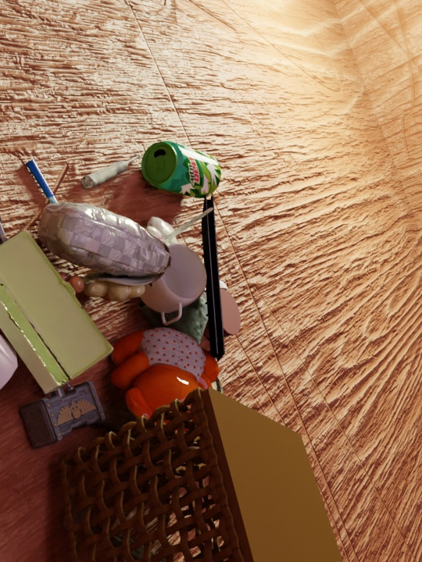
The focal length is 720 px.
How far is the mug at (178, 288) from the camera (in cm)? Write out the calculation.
Edges: (199, 257), (163, 324)
Real size ≈ 11.3 cm
Size in pixels = √((199 - 163)² + (324 - 257)²) = 76 px
Depth = focal length · real size / size in pixels = 720 · 11.3 / 76 = 107.1 cm
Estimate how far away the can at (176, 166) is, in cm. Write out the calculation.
Edges: (141, 158), (220, 179)
Real size ≈ 14.4 cm
Size in pixels = √((220 - 141)² + (179 - 158)²) = 82 px
Depth = focal length · real size / size in pixels = 720 · 14.4 / 82 = 126.4 cm
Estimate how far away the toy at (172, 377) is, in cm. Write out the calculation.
Edges: (126, 404), (216, 361)
Real size ≈ 13.8 cm
Size in pixels = √((216 - 126)² + (404 - 361)²) = 100 px
Depth = focal length · real size / size in pixels = 720 · 13.8 / 100 = 99.4 cm
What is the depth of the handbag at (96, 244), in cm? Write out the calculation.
Edges: (40, 216), (169, 265)
Real size ≈ 18.7 cm
Size in pixels = √((169 - 40)² + (265 - 216)²) = 138 px
Depth = focal length · real size / size in pixels = 720 · 18.7 / 138 = 97.6 cm
